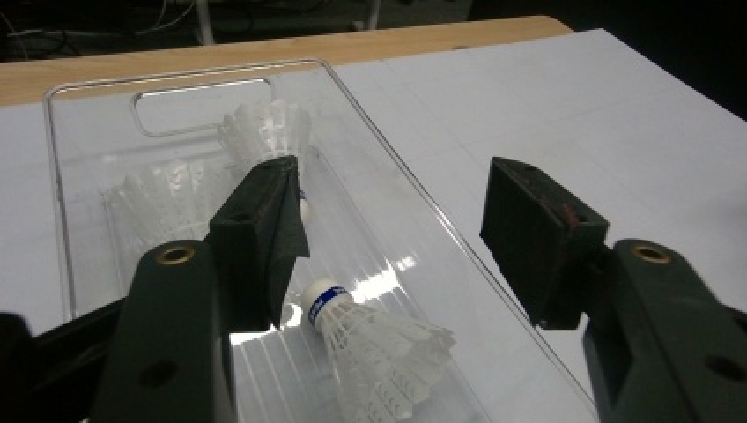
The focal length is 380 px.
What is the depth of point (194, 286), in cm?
6.4
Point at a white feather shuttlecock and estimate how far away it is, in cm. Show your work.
Pixel: (265, 133)
Endpoints: (219, 129), (308, 141)
Size in the image = sqrt((308 - 219)**2 + (141 - 129)**2) = 90 px
True size ~ 5.7 cm
Depth = focal length * true size / size in the image = 380 * 5.7 / 90 = 24.1 cm
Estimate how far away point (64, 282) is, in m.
0.133
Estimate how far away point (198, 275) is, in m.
0.067
